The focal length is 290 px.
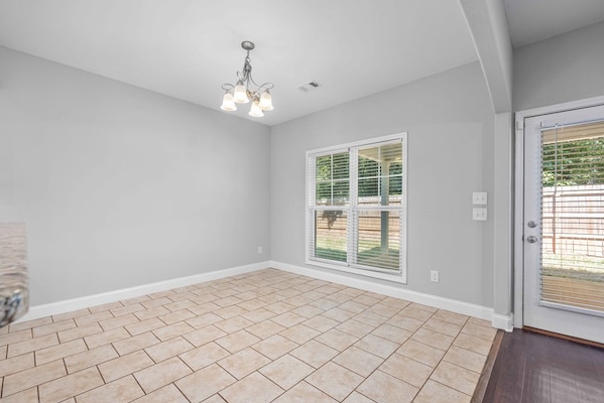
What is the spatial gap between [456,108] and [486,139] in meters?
0.48

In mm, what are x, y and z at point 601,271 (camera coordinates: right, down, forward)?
(2518, 588, 2415)

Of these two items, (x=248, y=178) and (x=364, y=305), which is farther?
(x=248, y=178)

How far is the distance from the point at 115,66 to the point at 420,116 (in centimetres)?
348

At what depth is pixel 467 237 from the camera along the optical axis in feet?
10.1

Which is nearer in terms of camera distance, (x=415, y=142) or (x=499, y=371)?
(x=499, y=371)

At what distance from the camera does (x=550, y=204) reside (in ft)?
8.69

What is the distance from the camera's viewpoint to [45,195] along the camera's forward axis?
119 inches

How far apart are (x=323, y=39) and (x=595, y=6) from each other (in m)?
2.16

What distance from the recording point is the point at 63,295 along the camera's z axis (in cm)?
312

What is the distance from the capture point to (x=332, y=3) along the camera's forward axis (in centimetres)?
221

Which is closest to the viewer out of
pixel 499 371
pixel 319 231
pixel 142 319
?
pixel 499 371

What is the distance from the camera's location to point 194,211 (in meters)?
4.23

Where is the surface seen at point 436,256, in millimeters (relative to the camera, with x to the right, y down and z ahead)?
(1527, 624, 3278)

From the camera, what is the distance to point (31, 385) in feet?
6.25

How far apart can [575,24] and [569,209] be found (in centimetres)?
160

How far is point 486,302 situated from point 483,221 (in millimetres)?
827

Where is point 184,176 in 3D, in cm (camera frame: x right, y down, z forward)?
(-167, -35, 411)

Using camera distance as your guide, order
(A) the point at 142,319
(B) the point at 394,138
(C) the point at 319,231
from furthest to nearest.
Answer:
1. (C) the point at 319,231
2. (B) the point at 394,138
3. (A) the point at 142,319

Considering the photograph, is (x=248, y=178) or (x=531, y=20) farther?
(x=248, y=178)

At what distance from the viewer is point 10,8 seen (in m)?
2.29

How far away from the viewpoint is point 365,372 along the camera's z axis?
206 cm

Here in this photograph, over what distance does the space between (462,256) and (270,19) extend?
2965 mm
